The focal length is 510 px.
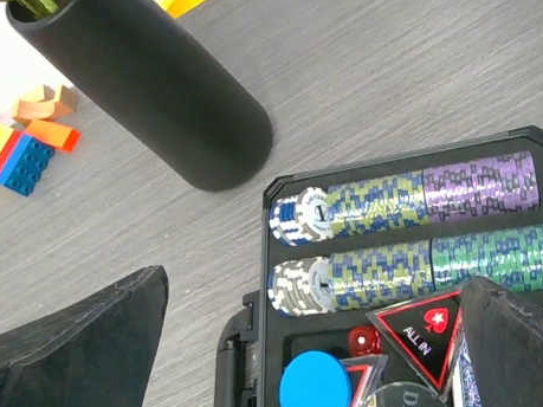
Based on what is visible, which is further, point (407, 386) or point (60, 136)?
point (60, 136)

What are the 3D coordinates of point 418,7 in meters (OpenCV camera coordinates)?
(0.137, -0.182, 0.471)

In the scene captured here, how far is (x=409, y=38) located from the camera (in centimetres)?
46.2

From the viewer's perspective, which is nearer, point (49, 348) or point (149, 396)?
point (49, 348)

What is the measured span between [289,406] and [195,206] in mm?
231

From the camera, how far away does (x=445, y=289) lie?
29.3 cm

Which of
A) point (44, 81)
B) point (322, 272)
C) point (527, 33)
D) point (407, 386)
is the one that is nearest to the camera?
point (407, 386)

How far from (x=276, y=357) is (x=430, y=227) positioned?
0.436 ft

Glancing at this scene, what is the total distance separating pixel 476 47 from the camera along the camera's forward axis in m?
0.427

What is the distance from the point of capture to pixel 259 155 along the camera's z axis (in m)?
0.467

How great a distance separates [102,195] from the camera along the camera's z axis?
21.79 inches

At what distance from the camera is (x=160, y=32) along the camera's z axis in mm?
360

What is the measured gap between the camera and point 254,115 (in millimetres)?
454

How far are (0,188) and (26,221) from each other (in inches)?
3.03

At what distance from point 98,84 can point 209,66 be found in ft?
0.276

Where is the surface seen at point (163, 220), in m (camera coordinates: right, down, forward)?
(-0.102, 0.017, 0.503)

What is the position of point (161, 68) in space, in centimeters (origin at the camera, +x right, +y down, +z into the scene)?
(-7.5, -9.3, 36.7)

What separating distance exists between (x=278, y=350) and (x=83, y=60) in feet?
0.742

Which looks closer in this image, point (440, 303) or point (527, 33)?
point (440, 303)

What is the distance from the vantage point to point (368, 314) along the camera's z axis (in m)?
0.313

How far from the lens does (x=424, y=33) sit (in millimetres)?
457

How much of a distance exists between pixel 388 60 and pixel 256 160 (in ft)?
0.492

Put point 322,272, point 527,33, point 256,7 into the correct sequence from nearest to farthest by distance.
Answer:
point 322,272, point 527,33, point 256,7
